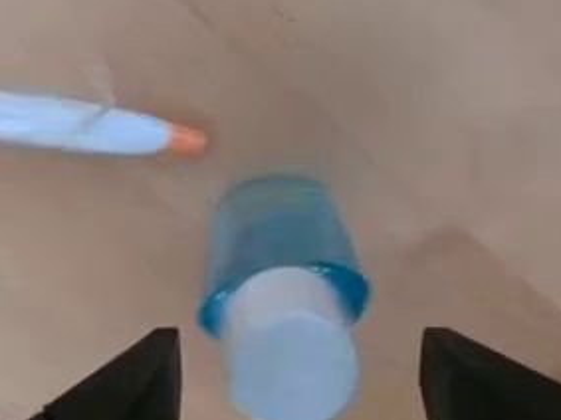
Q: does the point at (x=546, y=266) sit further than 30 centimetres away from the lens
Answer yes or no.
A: no
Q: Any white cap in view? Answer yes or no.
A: yes
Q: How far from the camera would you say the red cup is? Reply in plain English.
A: The camera can't see the red cup from here.
